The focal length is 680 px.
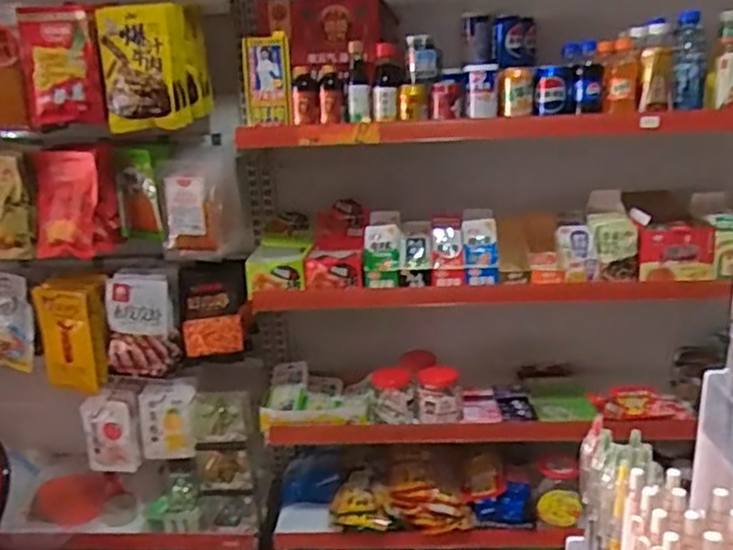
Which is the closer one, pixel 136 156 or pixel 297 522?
pixel 136 156

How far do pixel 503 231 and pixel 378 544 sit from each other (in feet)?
2.46

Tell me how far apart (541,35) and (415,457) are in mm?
1021

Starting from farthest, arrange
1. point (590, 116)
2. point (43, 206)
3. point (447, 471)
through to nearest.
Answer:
point (447, 471) > point (43, 206) > point (590, 116)

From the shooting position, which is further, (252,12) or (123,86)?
(252,12)

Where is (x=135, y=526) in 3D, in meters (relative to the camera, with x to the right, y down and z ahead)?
(-0.553, 0.602, 1.634)

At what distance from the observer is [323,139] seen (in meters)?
1.37

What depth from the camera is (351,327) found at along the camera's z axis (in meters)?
1.77

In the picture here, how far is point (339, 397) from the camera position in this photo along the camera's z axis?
1604mm

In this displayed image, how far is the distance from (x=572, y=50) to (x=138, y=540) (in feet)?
4.71

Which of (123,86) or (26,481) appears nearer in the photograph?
(123,86)

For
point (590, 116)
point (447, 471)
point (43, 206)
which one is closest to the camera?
point (590, 116)

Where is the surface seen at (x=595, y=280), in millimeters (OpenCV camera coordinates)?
(465, 12, 1391)

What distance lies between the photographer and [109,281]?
149.3cm

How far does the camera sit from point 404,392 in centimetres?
152.3

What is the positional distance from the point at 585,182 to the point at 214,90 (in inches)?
35.54

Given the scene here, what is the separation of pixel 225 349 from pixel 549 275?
2.341ft

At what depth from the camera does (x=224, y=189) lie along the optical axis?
142.8cm

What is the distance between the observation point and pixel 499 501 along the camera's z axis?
157.1 cm

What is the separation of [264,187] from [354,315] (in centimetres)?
39.9

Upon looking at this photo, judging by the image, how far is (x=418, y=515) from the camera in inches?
60.52

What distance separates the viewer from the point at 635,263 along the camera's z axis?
1.38 m

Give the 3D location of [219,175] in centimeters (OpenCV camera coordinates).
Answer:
(-30.3, -20.6, 141.3)
